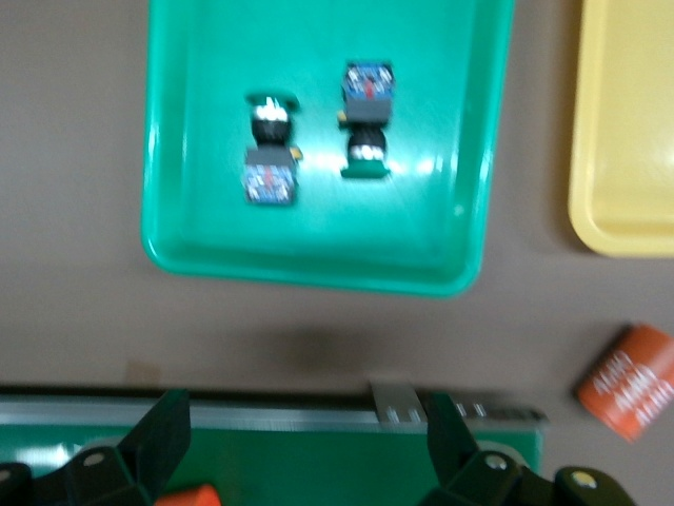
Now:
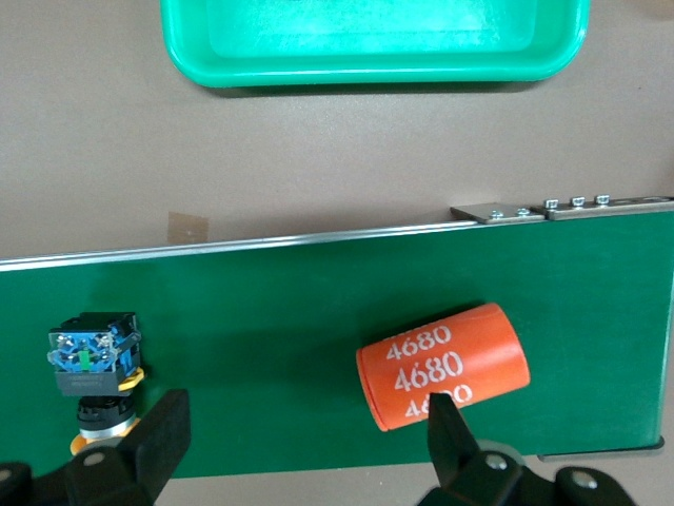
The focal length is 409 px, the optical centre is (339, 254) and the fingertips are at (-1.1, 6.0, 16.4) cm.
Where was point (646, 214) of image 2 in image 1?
[513, 432]
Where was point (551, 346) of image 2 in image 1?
out of view
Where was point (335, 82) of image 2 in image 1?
[281, 280]
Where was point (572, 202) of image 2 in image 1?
[456, 410]
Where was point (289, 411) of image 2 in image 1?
out of view
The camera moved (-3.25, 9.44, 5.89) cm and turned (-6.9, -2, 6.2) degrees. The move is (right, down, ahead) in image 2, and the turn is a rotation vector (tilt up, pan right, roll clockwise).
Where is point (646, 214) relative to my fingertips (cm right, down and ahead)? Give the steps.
In image 1: (513, 432)
Lens distortion: small
Without the rotation = (513, 432) rotated by (6.9, 2, -6.2) degrees = (538, 359)
Shift in y = 359 - 214 = 145 px
Pixels from centre = 359 - 254 = 105 px
Depth = (focal length * move down - pixels from centre * move ahead) / shift = (409 * 9.44 - 105 * 5.89) / 145 = (3860.96 - 618.45) / 145 = 3242.51 / 145 = 22.4 cm
Right of the camera: about 17.0 cm
Down from the camera: about -2.2 cm
From the fingertips = (right, down, depth) - fingertips = (17.0, -2.2, 22.4) - (-1.1, 6.0, 16.4) = (18.1, -8.2, 6.0) cm
Between the fingers? no
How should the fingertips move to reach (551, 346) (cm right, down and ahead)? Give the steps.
In image 1: out of view, so can't triangulate
Estimated depth: about 23.8 cm
Right of the camera = (x - centre x) * depth / focal length = (551 - 339) * 23.8 / 409 = 12.3 cm
Down from the camera = (y - centre y) * depth / focal length = (346 - 254) * 23.8 / 409 = 5.4 cm
From the fingertips = (right, down, depth) - fingertips = (12.3, 5.4, 23.8) - (-1.1, 6.0, 16.4) = (13.4, -0.6, 7.4) cm
Between the fingers? no
